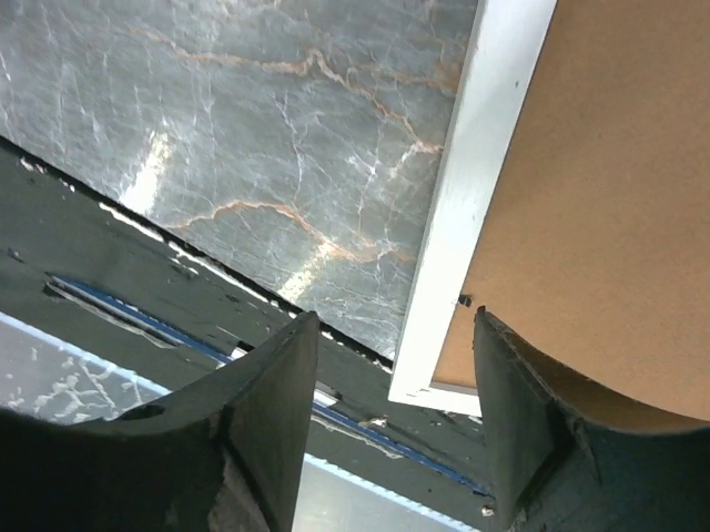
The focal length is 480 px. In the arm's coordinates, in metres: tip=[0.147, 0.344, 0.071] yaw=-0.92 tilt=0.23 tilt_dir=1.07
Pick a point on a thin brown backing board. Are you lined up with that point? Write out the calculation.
Thin brown backing board: at (671, 263)
Where the gripper would land: (411, 210)
Gap right in the picture ≈ 0.104 m
Gap up in the picture ≈ -0.009 m
Picture right, in the arm's axes = (cos(yaw), sin(yaw)) = (cos(-0.92), sin(-0.92)) = (0.606, -0.796)
Picture up, in the arm's axes = (-sin(yaw), cos(yaw)) = (0.796, 0.606)
Move = gap right × picture right + gap up × picture up = 0.104 × (0.606, -0.796) + (-0.009) × (0.796, 0.606) = (0.056, -0.088) m
New position = tip + move = (0.147, 0.344) + (0.056, -0.088) = (0.203, 0.256) m
Distance to move = √(0.056² + (-0.088)²) = 0.104 m
Lined up (within 0.02 m)? 0.104 ≥ 0.02, so no
